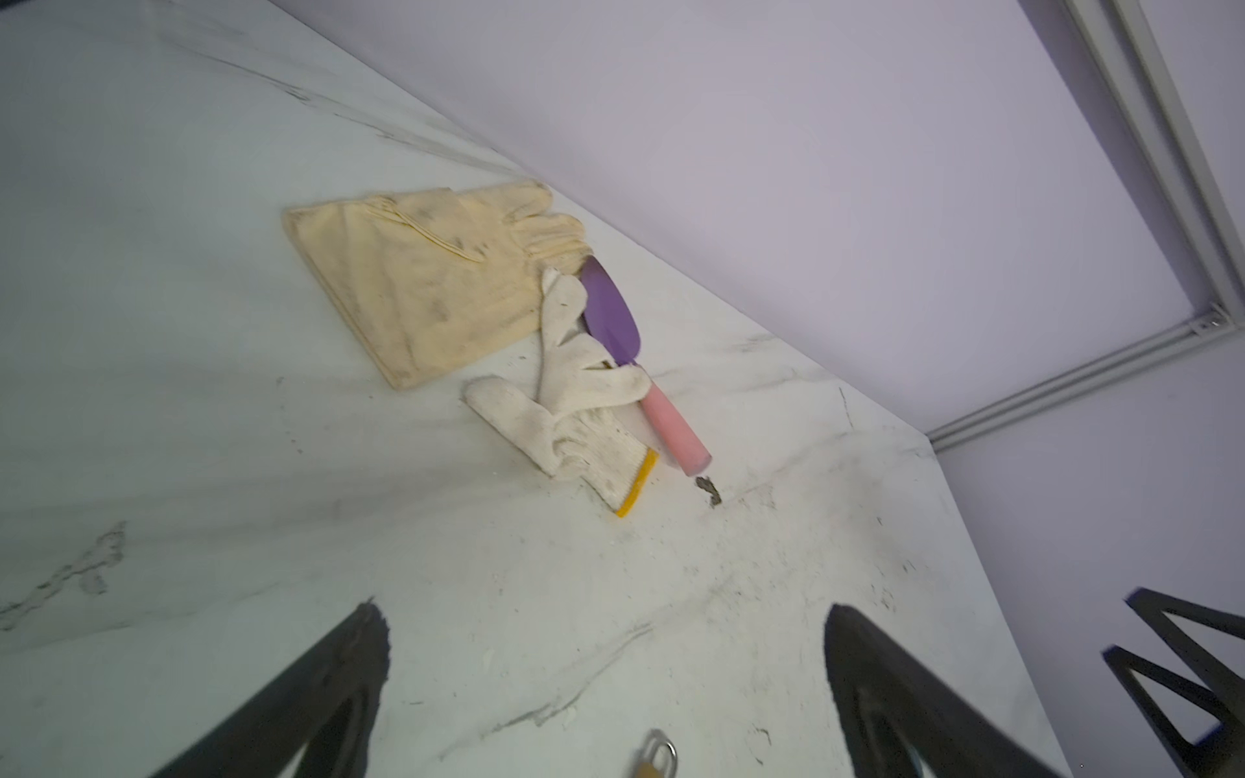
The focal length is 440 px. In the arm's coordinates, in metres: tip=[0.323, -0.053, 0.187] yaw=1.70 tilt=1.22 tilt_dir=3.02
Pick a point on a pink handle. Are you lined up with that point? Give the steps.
Pink handle: pixel (689, 452)
Going straight down, the gripper lands at: (401, 707)
Offset right in the image ≈ 0.168 m
Offset up in the image ≈ 0.161 m
Image right, in the arm's axes = (cos(yaw), sin(yaw)) = (cos(1.70), sin(1.70)) = (-0.129, 0.992)
Image up, in the arm's axes = (-sin(yaw), cos(yaw)) = (-0.992, -0.129)
Move = offset right × image right + offset up × image up = 0.168 × (-0.129, 0.992) + 0.161 × (-0.992, -0.129) = (-0.181, 0.146) m
Target = tip + move = (0.323, -0.053) + (-0.181, 0.146) = (0.142, 0.093) m
Distance to move = √((-0.181)² + 0.146²) = 0.233 m
Lined up (within 0.02 m)? 0.233 ≥ 0.02, so no
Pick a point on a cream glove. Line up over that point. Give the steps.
Cream glove: pixel (430, 263)
Going straight down, the gripper lands at: (401, 707)
Offset right in the image ≈ -0.054 m (as if seen from straight overhead; perspective puts the point's pixel right of the landing spot)
Offset up in the image ≈ 0.253 m
Image right, in the arm's axes = (cos(yaw), sin(yaw)) = (cos(1.70), sin(1.70)) = (-0.129, 0.992)
Image up, in the arm's axes = (-sin(yaw), cos(yaw)) = (-0.992, -0.129)
Move = offset right × image right + offset up × image up = -0.054 × (-0.129, 0.992) + 0.253 × (-0.992, -0.129) = (-0.244, -0.086) m
Target = tip + move = (0.323, -0.053) + (-0.244, -0.086) = (0.079, -0.139) m
Distance to move = √((-0.244)² + (-0.086)²) = 0.259 m
Lined up before moving (within 0.02 m)? 0.259 ≥ 0.02, so no
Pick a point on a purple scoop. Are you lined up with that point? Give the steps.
Purple scoop: pixel (607, 314)
Going straight down, the gripper lands at: (401, 707)
Offset right in the image ≈ 0.102 m
Offset up in the image ≈ 0.290 m
Image right, in the arm's axes = (cos(yaw), sin(yaw)) = (cos(1.70), sin(1.70)) = (-0.129, 0.992)
Image up, in the arm's axes = (-sin(yaw), cos(yaw)) = (-0.992, -0.129)
Move = offset right × image right + offset up × image up = 0.102 × (-0.129, 0.992) + 0.290 × (-0.992, -0.129) = (-0.301, 0.064) m
Target = tip + move = (0.323, -0.053) + (-0.301, 0.064) = (0.022, 0.011) m
Distance to move = √((-0.301)² + 0.064²) = 0.308 m
Lined up (within 0.02 m)? 0.308 ≥ 0.02, so no
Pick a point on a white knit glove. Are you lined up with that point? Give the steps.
White knit glove: pixel (568, 430)
Going straight down, the gripper lands at: (401, 707)
Offset right in the image ≈ 0.069 m
Offset up in the image ≈ 0.157 m
Image right, in the arm's axes = (cos(yaw), sin(yaw)) = (cos(1.70), sin(1.70)) = (-0.129, 0.992)
Image up, in the arm's axes = (-sin(yaw), cos(yaw)) = (-0.992, -0.129)
Move = offset right × image right + offset up × image up = 0.069 × (-0.129, 0.992) + 0.157 × (-0.992, -0.129) = (-0.165, 0.048) m
Target = tip + move = (0.323, -0.053) + (-0.165, 0.048) = (0.158, -0.005) m
Distance to move = √((-0.165)² + 0.048²) = 0.172 m
Lined up (within 0.02 m)? 0.172 ≥ 0.02, so no
